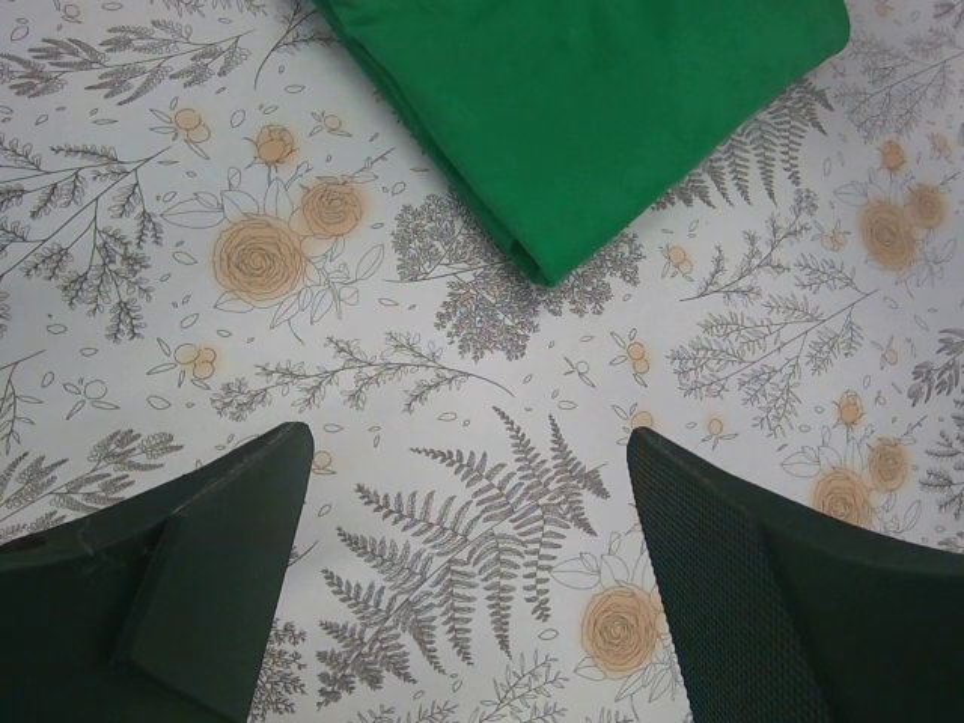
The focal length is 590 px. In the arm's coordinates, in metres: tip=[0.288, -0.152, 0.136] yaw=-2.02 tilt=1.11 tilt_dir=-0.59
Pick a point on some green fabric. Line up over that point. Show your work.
Green fabric: at (561, 112)
Going straight down, the gripper lands at: (393, 460)
Error right in the picture: about 0.069 m
Error up in the picture: about 0.164 m
Picture right, in the arm's axes = (cos(yaw), sin(yaw)) = (cos(-2.02), sin(-2.02)) = (-0.434, -0.901)
Picture up, in the arm's axes = (-sin(yaw), cos(yaw)) = (0.901, -0.434)
Move = error right * picture right + error up * picture up = 0.069 * (-0.434, -0.901) + 0.164 * (0.901, -0.434) = (0.118, -0.133) m
Target = tip + move = (0.288, -0.152) + (0.118, -0.133) = (0.406, -0.285) m
Distance to move = sqrt(0.118^2 + (-0.133)^2) = 0.178 m
Already lined up (within 0.02 m)? 0.178 >= 0.02, so no
